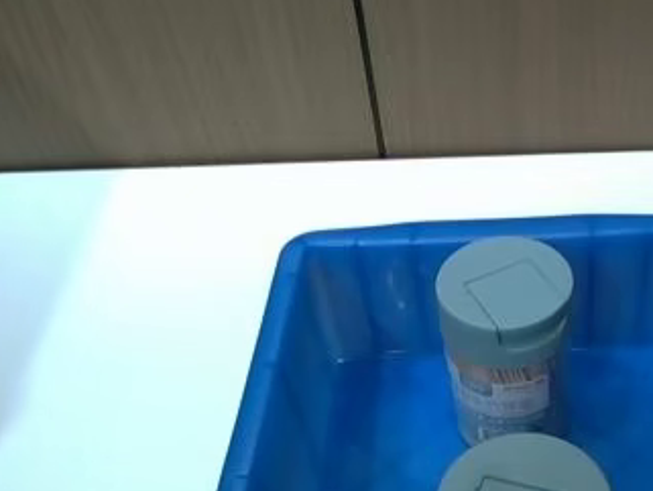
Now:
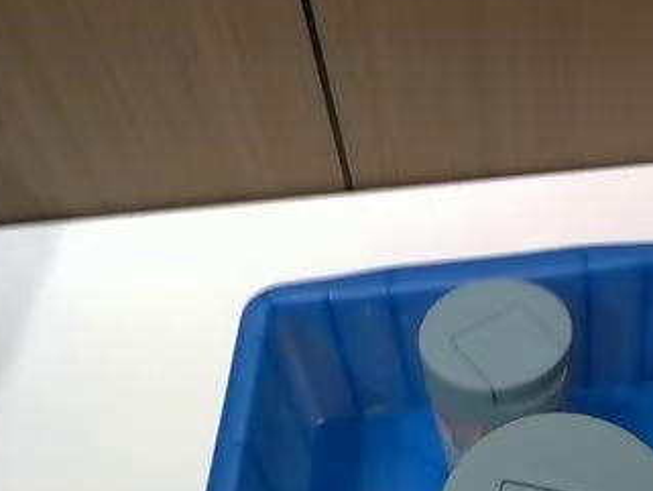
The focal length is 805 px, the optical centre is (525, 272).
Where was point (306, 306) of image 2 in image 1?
[336, 250]
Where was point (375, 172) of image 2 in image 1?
[407, 141]
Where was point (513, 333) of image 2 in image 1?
[520, 283]
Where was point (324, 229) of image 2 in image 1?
[356, 189]
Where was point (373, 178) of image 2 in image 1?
[405, 147]
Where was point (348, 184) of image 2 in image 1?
[382, 151]
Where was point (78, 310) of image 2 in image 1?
[127, 248]
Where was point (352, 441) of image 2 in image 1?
[370, 379]
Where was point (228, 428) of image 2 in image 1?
[263, 351]
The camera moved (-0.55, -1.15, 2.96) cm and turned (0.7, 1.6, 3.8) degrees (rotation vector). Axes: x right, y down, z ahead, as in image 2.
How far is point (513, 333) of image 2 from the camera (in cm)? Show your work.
Match in image 1: (520, 283)
Lens distortion: small
With the camera's turn undone = (520, 283) rotated by (-0.7, -1.6, -3.8) degrees = (499, 294)
Shift in y = 294 - 333 = -39 px
Pixels from centre = 294 - 272 = 22 px
Depth = (focal length * move down - pixels from centre * move ahead) / shift = (805 * (-1.15) - 22 * 2.96) / (-39) = (-925.75 - 65.12) / (-39) = -990.87 / (-39) = 25.4 cm
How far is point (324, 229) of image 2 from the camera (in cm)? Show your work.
Match in image 1: (356, 189)
Lens distortion: small
With the camera's turn undone = (356, 189) rotated by (-0.7, -1.6, -3.8) degrees = (328, 211)
Shift in y = 211 - 229 = -18 px
Pixels from centre = 211 - 272 = -61 px
Depth = (focal length * move down - pixels from centre * move ahead) / shift = (805 * (-1.15) - (-61) * 2.96) / (-18) = (-925.75 - (-180.56)) / (-18) = -745.19 / (-18) = 41.4 cm
